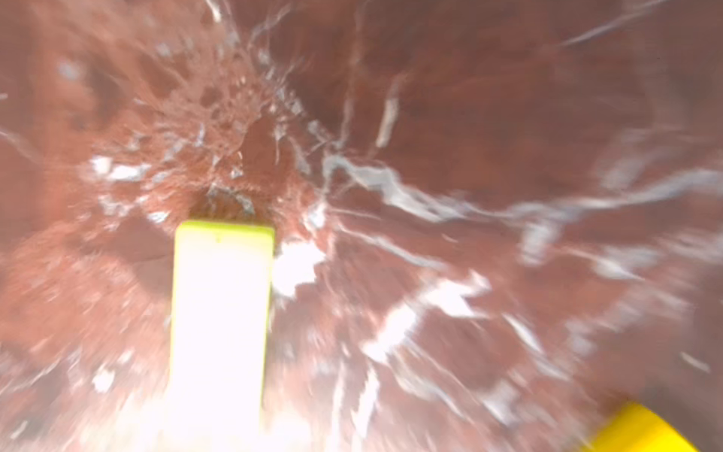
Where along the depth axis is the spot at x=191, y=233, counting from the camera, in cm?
14.8 cm
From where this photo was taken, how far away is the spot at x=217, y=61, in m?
0.155 m
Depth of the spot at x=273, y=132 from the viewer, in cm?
16.1 cm
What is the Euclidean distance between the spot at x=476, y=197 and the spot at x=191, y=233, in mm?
88 mm
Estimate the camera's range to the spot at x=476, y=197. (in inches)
6.8 in
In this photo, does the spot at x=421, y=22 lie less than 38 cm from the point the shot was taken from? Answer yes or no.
yes
